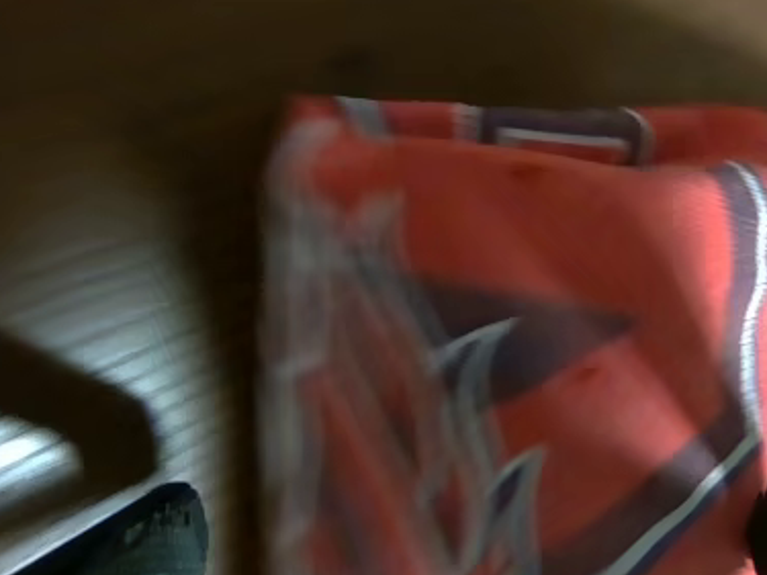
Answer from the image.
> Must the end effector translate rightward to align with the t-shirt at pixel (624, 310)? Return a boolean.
True
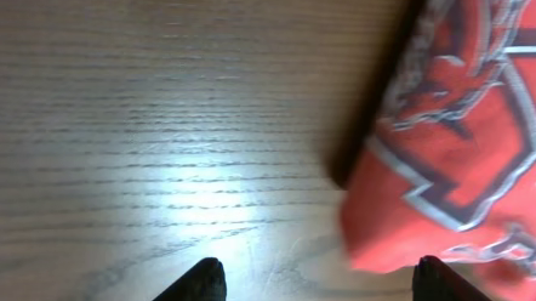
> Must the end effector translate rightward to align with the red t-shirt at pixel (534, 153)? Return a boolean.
True
